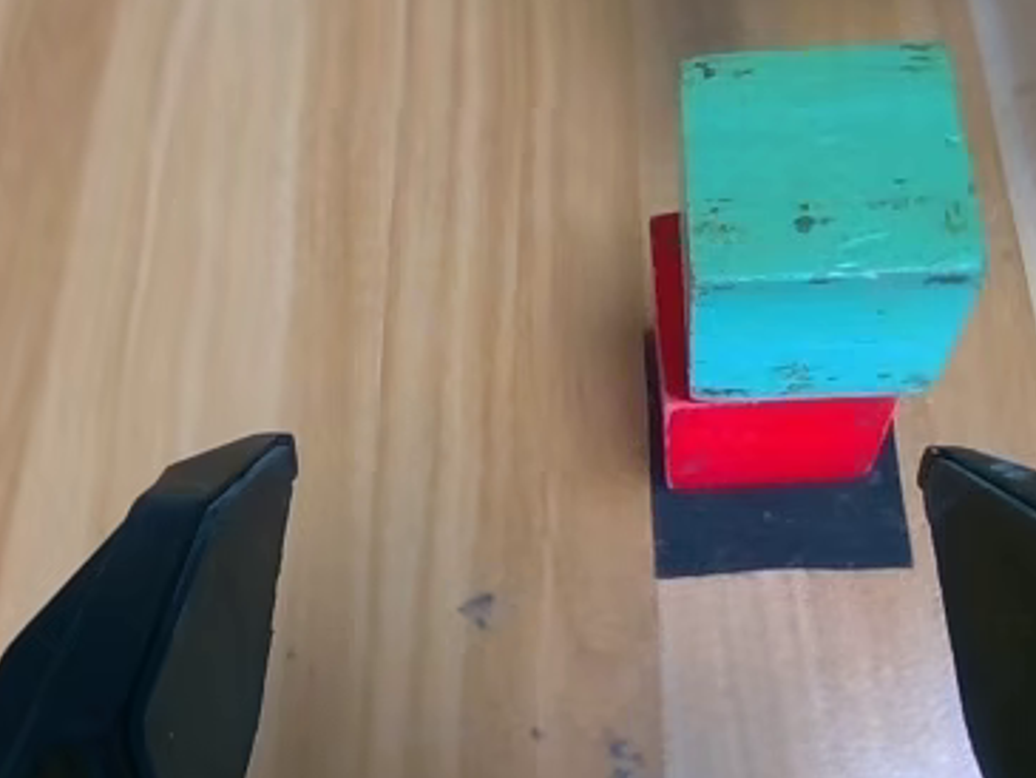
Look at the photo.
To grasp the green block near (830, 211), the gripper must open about 4.2cm.
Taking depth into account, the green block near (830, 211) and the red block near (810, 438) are 5.7cm apart.
